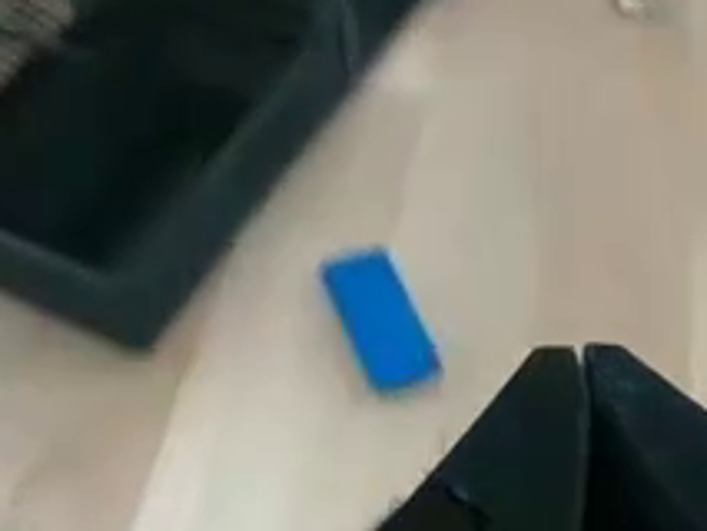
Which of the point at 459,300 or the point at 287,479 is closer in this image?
the point at 287,479

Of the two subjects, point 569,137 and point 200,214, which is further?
point 569,137

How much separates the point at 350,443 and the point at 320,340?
0.04 meters

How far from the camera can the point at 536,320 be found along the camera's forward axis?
317 millimetres

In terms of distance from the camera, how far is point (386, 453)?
0.958 feet

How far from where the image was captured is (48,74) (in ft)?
1.12

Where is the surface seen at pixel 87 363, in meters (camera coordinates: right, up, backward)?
(-0.073, -0.027, -0.314)

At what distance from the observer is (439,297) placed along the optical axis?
32.3 cm

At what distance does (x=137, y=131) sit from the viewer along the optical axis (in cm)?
35.3

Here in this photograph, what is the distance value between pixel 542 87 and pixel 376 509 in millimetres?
170

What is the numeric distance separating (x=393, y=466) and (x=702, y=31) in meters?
0.21

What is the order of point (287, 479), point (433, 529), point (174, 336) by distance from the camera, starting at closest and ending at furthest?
point (433, 529) → point (287, 479) → point (174, 336)

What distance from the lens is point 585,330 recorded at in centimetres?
31.3

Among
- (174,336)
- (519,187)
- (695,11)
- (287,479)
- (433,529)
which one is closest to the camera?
(433,529)

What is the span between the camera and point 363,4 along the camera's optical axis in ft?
1.30

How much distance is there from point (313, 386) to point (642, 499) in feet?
0.76

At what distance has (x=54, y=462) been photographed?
295 millimetres

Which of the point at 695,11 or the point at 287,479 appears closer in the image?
the point at 287,479

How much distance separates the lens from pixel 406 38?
396mm

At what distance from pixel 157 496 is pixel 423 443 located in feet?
0.23

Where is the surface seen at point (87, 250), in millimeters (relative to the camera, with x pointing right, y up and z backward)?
(-77, 5, -327)

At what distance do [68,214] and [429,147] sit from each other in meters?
0.12

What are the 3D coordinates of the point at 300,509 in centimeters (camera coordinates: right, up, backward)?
(-1.3, -6.3, -28.4)
